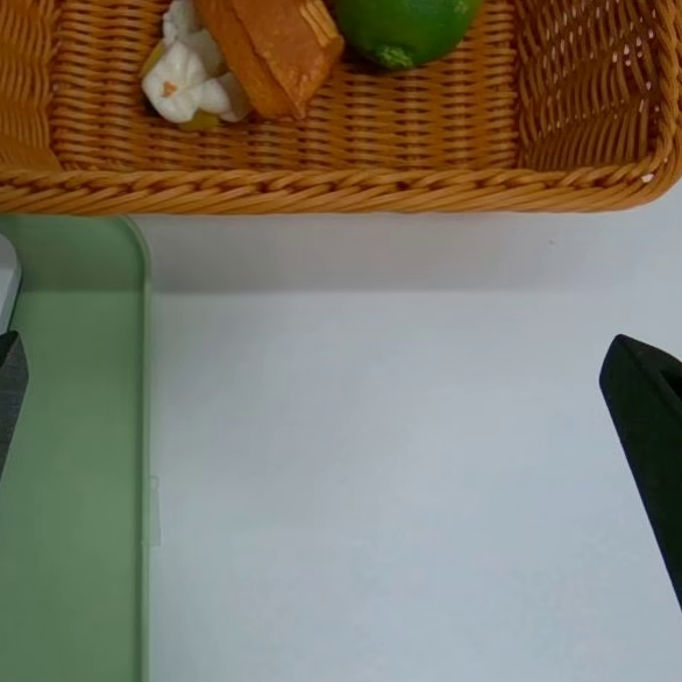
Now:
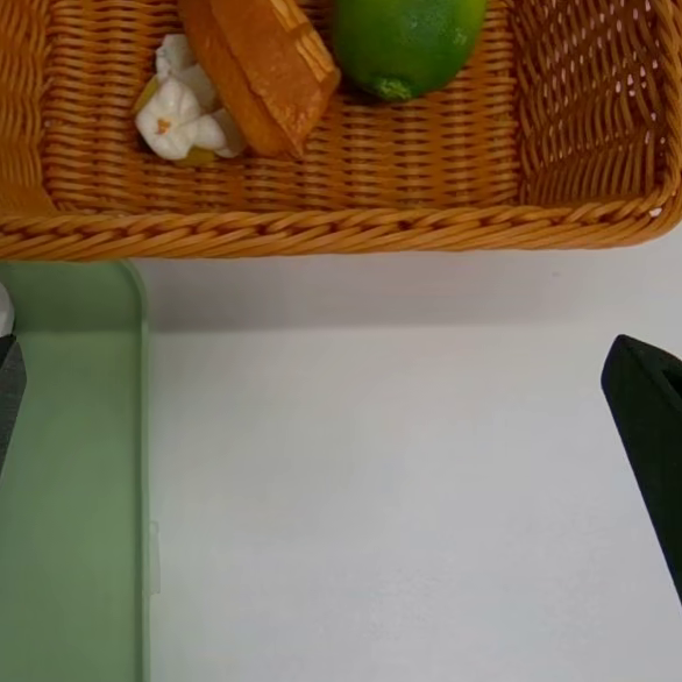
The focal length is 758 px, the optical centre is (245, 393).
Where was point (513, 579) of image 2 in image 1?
[503, 538]
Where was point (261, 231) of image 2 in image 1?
[262, 188]
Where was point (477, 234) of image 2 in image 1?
[473, 195]
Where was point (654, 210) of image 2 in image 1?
[646, 175]
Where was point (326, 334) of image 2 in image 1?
[325, 298]
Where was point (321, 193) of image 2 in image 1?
[323, 159]
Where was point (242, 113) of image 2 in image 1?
[246, 75]
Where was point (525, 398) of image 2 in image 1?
[518, 364]
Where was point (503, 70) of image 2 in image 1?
[503, 41]
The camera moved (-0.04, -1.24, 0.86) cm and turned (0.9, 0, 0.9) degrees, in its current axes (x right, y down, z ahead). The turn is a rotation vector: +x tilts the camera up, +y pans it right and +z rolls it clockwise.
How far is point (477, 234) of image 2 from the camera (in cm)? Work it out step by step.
Match in image 1: (473, 195)
Lens distortion: small
Corrected for the turn = (473, 195) rotated by (-0.9, 0, -0.9) degrees = (469, 204)
Parallax in y = 204 − 234 = -30 px
Pixels from centre = 204 − 393 = -189 px
Depth = (focal length × move down − pixels from centre × move ahead) ÷ parallax = (758 × (-1.24) − (-189) × 0.86) ÷ (-30) = (-939.92 − (-162.54)) ÷ (-30) = -777.38 ÷ (-30) = 25.9 cm
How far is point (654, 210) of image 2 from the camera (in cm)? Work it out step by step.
Match in image 1: (646, 175)
Lens distortion: small
Corrected for the turn = (646, 175) rotated by (-0.9, 0, -0.9) degrees = (641, 182)
Parallax in y = 182 − 210 = -28 px
Pixels from centre = 182 − 393 = -211 px
Depth = (focal length × move down − pixels from centre × move ahead) ÷ parallax = (758 × (-1.24) − (-211) × 0.86) ÷ (-28) = (-939.92 − (-181.46)) ÷ (-28) = -758.46 ÷ (-28) = 27.1 cm
